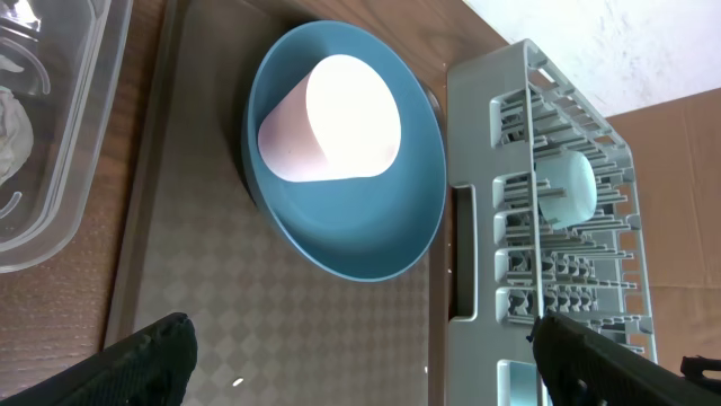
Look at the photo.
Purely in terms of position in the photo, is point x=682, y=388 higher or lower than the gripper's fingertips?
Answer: lower
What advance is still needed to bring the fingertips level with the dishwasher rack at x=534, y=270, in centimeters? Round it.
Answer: 22 cm
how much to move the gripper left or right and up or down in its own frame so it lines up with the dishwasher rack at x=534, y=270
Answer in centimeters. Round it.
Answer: right by 17 cm; down by 14 cm
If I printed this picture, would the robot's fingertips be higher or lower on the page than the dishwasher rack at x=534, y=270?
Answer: lower
